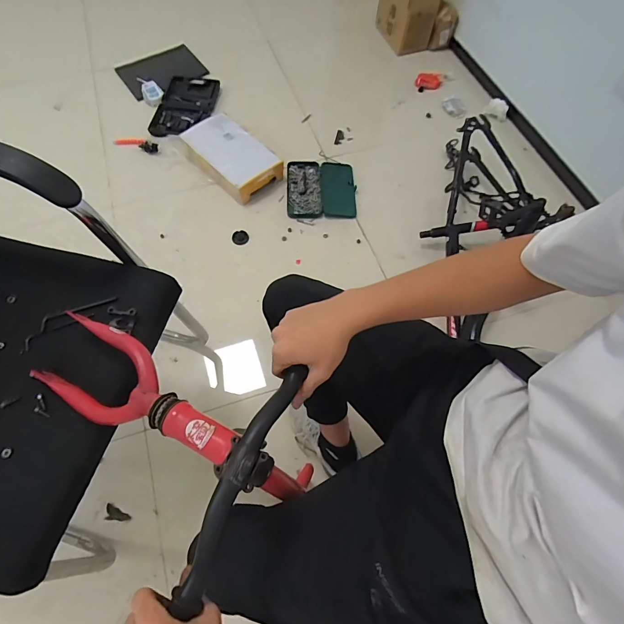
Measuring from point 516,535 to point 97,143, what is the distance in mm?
1625

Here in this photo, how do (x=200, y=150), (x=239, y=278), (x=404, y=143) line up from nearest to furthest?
(x=239, y=278) < (x=200, y=150) < (x=404, y=143)

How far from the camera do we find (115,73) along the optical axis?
147.6cm

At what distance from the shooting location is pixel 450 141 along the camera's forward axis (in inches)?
56.35

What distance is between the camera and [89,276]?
609 millimetres

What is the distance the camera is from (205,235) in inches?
47.80

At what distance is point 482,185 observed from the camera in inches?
52.76

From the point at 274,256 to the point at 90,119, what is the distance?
0.91m

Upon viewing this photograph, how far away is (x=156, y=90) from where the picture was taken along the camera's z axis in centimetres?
144.0

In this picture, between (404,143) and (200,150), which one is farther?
(404,143)

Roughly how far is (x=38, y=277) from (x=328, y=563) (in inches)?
25.26

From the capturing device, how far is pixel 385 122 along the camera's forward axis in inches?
58.86

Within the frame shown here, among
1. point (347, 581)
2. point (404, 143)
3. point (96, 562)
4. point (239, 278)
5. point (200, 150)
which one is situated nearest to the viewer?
point (347, 581)

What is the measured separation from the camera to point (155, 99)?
4.709 ft

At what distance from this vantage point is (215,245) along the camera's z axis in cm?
119.6

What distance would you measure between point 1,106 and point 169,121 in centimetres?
66.3

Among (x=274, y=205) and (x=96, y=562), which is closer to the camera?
(x=96, y=562)

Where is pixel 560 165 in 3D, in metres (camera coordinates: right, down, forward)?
(0.891, -0.525, 1.365)

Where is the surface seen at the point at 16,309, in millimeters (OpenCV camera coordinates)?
(-477, -3, 569)

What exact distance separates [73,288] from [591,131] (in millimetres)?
1613

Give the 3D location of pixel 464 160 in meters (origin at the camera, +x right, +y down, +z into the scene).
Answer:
(0.559, -0.553, 1.382)

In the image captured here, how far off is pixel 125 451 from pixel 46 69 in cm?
160.9

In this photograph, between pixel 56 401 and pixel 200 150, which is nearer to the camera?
pixel 56 401
